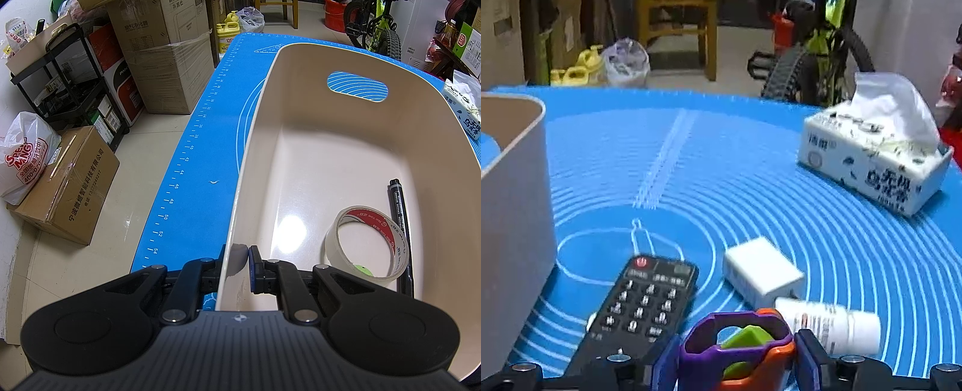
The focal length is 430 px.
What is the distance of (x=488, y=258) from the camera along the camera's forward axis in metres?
0.187

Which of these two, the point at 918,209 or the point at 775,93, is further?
the point at 775,93

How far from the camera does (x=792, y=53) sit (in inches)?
28.41

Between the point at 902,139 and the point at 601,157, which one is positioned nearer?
the point at 902,139

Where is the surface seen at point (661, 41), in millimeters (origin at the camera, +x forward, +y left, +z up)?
(2568, 371, 962)

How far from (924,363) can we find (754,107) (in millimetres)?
399

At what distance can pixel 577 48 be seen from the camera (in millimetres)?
1611

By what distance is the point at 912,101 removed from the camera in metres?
0.379

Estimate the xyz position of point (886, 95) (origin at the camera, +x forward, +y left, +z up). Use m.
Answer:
(0.422, -0.170, 0.107)

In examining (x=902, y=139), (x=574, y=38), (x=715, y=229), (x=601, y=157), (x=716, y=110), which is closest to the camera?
(x=715, y=229)

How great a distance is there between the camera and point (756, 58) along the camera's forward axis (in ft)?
3.508

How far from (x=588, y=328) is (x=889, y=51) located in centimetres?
143.8

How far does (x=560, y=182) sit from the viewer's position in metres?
0.392

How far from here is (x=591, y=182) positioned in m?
0.393

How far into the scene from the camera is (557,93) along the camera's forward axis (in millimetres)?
589

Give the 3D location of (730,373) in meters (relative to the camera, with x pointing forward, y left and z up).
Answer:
(0.122, -0.003, -0.053)

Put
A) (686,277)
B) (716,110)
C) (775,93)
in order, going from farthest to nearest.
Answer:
(775,93)
(716,110)
(686,277)

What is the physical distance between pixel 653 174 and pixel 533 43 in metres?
1.025

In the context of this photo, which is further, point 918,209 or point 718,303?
point 918,209

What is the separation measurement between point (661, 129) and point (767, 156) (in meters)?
0.128

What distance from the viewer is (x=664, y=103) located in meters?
0.561

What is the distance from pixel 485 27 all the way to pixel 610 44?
108.0 centimetres

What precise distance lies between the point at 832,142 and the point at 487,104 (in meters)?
0.300
